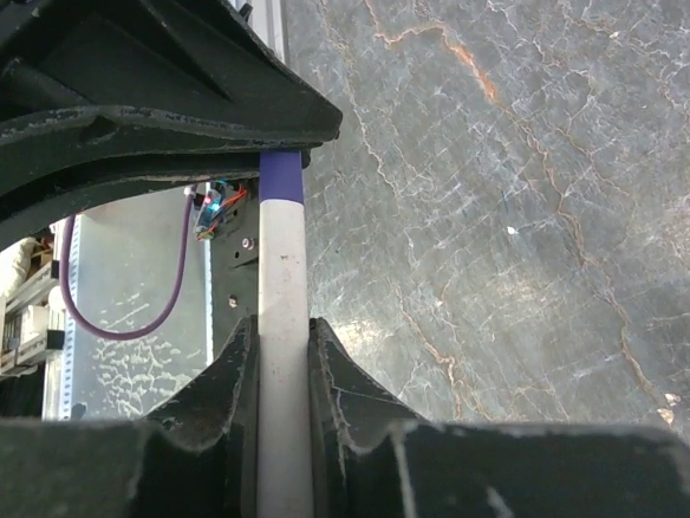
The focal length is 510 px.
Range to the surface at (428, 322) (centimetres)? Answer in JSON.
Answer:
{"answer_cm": 31.3}
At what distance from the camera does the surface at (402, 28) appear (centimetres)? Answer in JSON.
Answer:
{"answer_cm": 36.7}
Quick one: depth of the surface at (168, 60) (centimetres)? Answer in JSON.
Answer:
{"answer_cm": 13.4}
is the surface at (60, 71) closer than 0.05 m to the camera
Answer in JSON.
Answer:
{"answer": false}
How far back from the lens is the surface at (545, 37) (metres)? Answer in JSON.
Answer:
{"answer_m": 0.294}
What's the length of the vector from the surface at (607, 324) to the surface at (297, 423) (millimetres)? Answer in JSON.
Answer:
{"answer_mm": 191}
